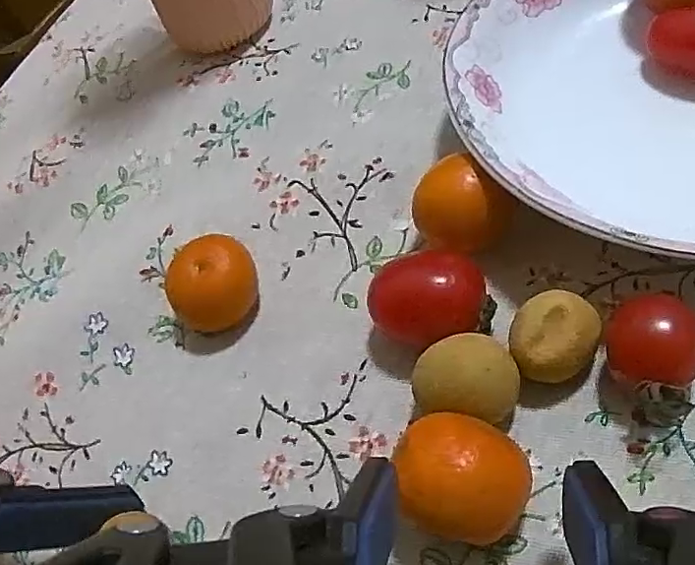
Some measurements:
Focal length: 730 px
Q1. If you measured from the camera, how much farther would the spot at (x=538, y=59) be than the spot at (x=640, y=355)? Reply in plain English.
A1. The depth gap between the spot at (x=640, y=355) and the farther spot at (x=538, y=59) is 9.0 cm.

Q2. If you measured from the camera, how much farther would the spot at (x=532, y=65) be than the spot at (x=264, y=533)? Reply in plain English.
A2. The depth gap between the spot at (x=264, y=533) and the farther spot at (x=532, y=65) is 17.6 cm.

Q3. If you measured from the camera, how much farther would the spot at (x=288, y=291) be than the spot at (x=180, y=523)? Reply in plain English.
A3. The depth gap between the spot at (x=180, y=523) and the farther spot at (x=288, y=291) is 3.9 cm.

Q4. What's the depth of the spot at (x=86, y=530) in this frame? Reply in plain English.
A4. The spot at (x=86, y=530) has a depth from the camera of 19.2 cm.

